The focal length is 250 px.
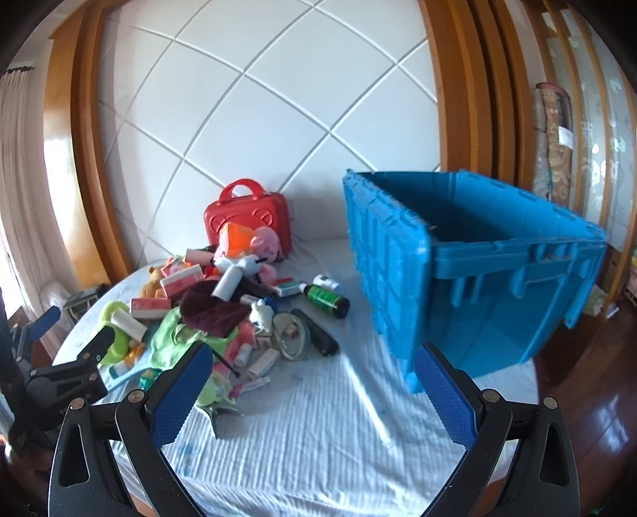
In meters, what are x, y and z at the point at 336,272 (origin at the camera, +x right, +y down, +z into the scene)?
(0.071, 0.001, 0.767)

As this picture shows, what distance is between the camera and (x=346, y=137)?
0.83 metres

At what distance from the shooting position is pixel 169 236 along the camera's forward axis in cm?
100.1

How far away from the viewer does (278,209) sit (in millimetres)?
779

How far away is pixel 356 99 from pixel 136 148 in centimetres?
96.2

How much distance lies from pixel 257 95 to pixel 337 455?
42.22 inches

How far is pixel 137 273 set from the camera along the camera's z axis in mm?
938

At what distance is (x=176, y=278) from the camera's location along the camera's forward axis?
56.7 cm

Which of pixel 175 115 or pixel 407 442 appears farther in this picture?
pixel 175 115

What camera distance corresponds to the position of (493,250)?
19.7 centimetres

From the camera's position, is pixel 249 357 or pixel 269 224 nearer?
pixel 249 357

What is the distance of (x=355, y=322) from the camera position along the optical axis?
557 mm

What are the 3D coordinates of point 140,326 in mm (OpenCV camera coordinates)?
(-430, 136, 491)

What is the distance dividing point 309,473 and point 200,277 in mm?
522

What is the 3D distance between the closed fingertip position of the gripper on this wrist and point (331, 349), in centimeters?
35.9

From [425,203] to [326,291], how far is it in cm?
44.7

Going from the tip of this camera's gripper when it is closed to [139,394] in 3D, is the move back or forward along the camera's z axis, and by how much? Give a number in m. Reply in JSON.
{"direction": "back", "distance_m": 0.064}

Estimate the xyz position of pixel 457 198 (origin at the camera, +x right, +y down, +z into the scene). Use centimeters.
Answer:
(47.6, -24.2, 68.8)

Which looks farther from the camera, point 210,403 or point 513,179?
point 513,179

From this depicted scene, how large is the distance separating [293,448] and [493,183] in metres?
0.74

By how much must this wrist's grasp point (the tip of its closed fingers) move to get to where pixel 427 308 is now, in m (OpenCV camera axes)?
(0.122, 0.004, 0.115)

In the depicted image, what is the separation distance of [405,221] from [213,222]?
27.97 inches

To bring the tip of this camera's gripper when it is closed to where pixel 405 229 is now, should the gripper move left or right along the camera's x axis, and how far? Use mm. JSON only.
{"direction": "right", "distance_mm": 97}

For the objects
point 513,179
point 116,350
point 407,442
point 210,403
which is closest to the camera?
point 407,442

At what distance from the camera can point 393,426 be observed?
1.050 feet

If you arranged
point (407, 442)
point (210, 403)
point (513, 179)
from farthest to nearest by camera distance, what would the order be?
1. point (513, 179)
2. point (210, 403)
3. point (407, 442)

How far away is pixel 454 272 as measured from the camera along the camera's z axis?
0.21 meters
